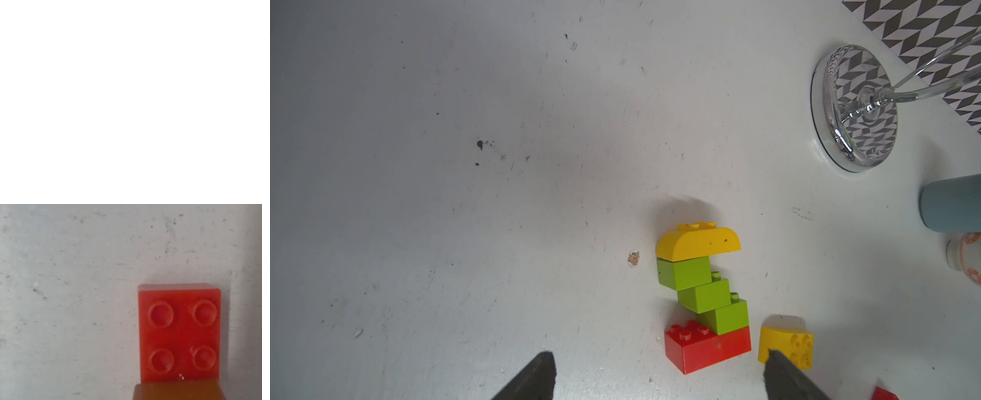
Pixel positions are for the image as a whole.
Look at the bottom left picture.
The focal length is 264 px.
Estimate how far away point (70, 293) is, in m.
0.11
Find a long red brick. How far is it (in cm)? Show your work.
Pixel: (180, 332)
Opposite edges: (139, 334), (220, 332)
Apparent size = √((220 − 139)² + (334 − 332)²) = 81 px
Actual size ≈ 3.0 cm
Depth = focal length × actual size ÷ apparent size = 264 × 3.0 ÷ 81 = 9.8 cm
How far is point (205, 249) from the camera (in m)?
0.12
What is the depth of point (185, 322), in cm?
9.6
